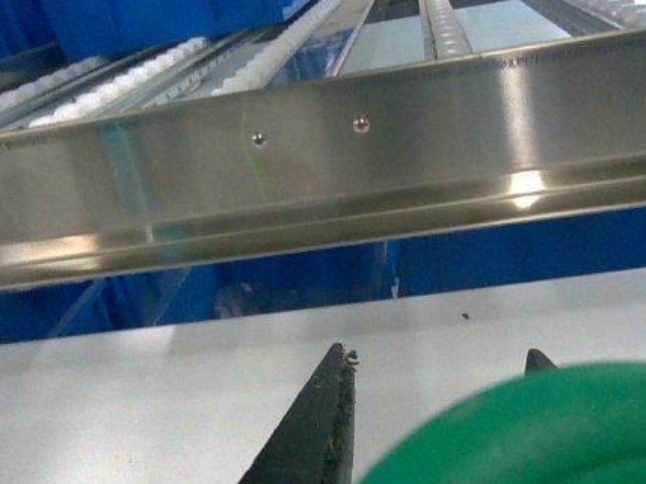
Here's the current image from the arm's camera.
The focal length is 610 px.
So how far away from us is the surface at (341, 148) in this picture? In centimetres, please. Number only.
32.8
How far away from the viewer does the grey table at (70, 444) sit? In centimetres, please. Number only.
39.9
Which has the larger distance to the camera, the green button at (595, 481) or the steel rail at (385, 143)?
steel rail
